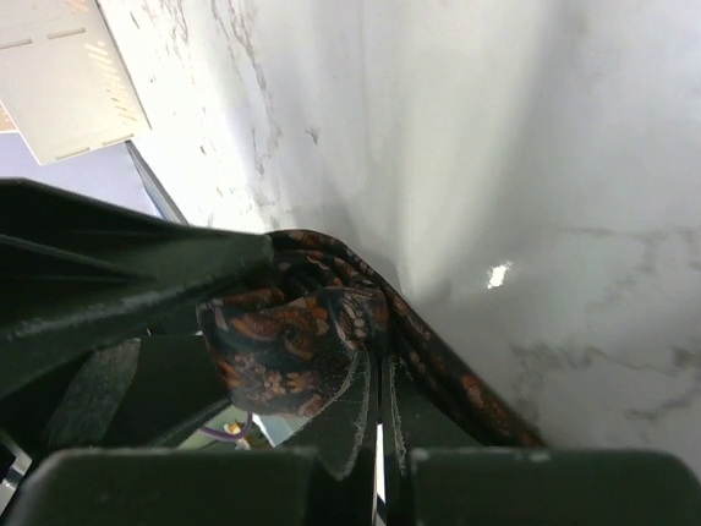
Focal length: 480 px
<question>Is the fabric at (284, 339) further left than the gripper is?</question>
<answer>Yes</answer>
